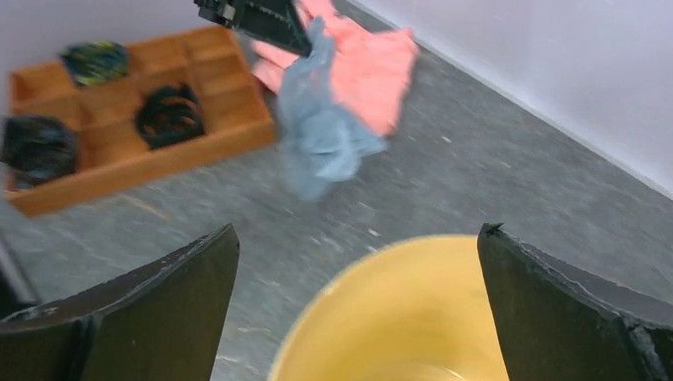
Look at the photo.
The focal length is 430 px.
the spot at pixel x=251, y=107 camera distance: 693 mm
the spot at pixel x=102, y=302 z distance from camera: 83 mm
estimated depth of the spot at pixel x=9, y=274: 541 mm
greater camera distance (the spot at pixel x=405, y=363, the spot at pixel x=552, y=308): The spot at pixel x=405, y=363
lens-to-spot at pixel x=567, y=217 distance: 576 mm
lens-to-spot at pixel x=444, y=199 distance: 596 mm
